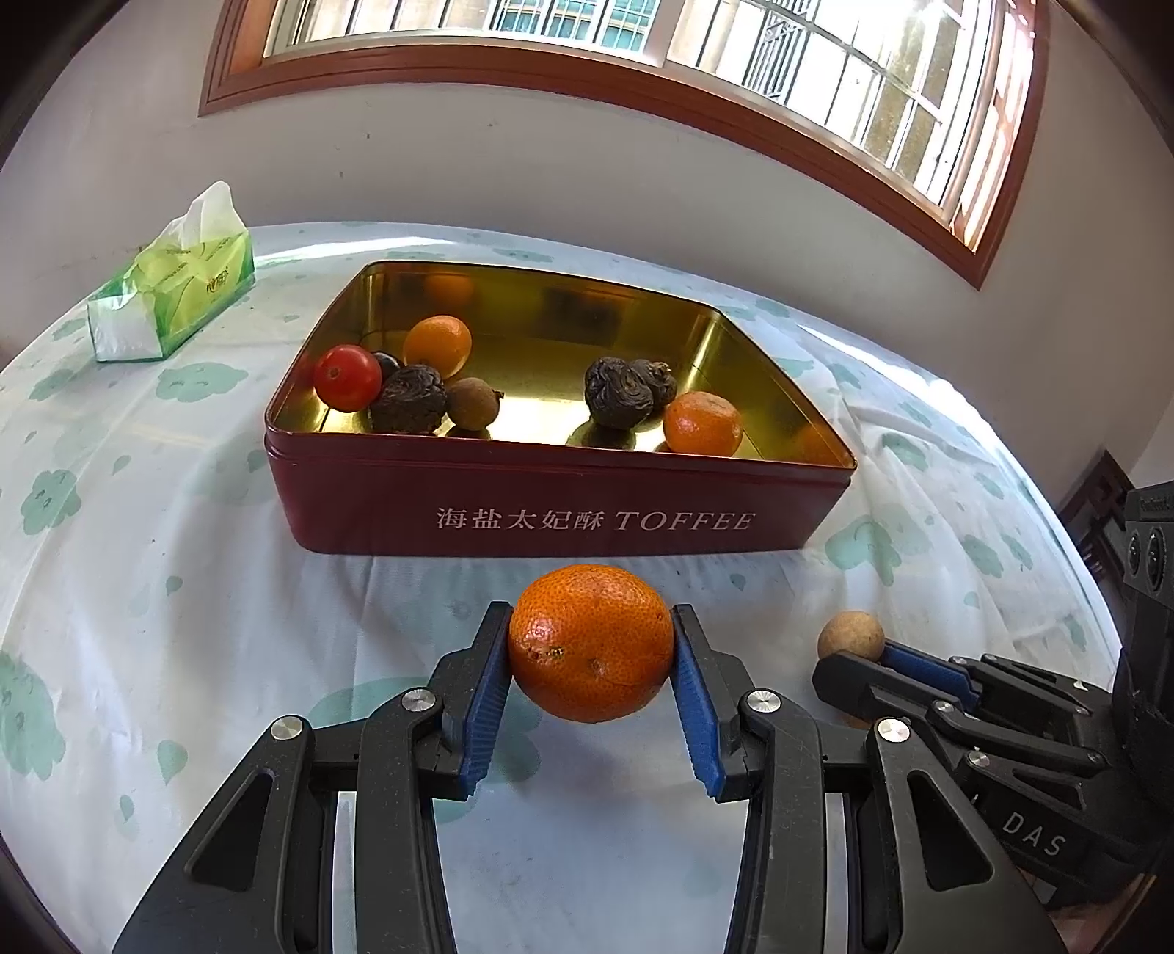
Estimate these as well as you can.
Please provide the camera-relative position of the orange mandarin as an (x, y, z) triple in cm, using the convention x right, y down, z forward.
[0.0, 3.3, 9.8]
